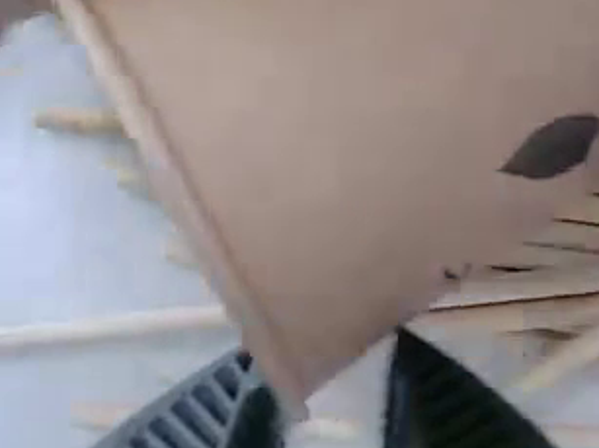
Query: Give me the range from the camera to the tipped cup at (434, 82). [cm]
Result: Roughly 10.8 cm.
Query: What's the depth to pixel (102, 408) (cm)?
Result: Roughly 21.7 cm.
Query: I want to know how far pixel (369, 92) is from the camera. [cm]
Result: Roughly 10.6 cm.
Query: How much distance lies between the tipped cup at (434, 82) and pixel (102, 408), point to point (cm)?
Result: Roughly 14.1 cm.
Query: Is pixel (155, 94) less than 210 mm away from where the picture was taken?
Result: Yes.
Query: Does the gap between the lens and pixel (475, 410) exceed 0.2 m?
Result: No.
